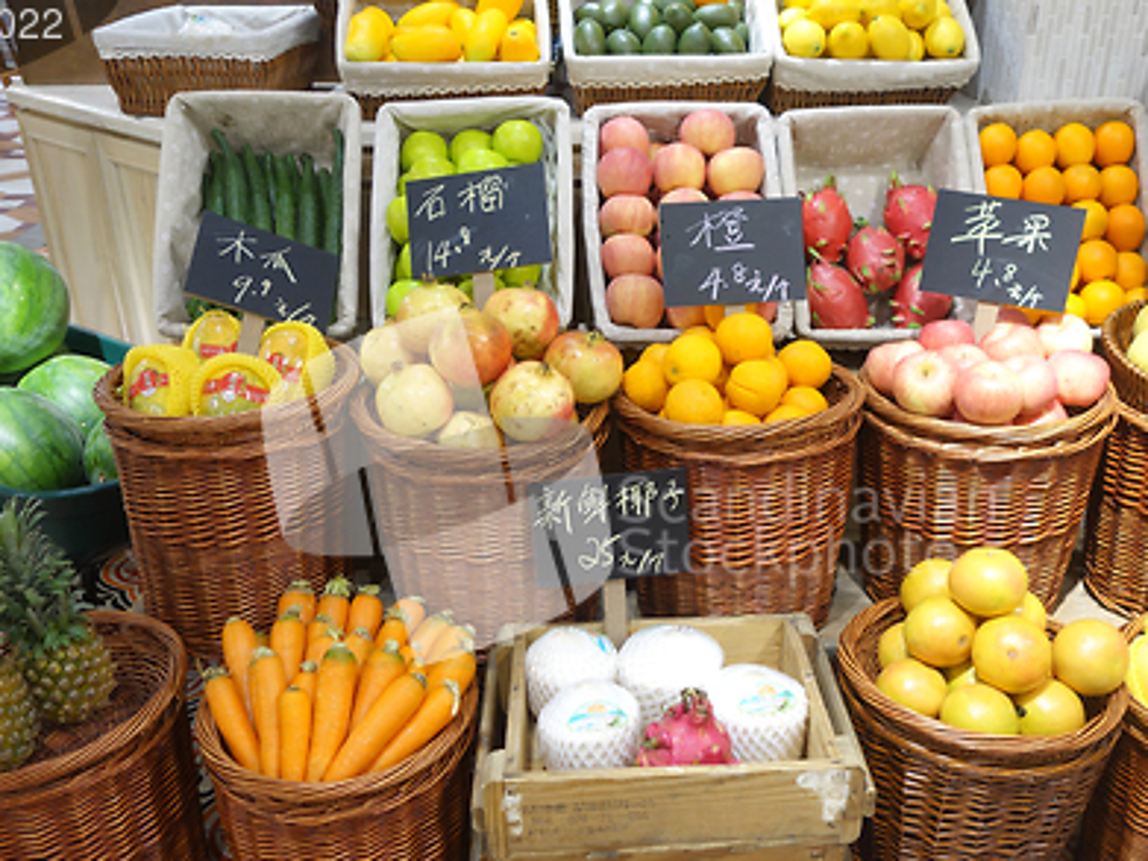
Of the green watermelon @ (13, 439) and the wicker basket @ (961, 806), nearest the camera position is the wicker basket.
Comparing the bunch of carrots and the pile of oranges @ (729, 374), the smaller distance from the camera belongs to the bunch of carrots.
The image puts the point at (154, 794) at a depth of 1.6 m.
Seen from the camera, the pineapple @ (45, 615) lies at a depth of 1.6 m.
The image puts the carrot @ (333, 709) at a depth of 1.5 m.
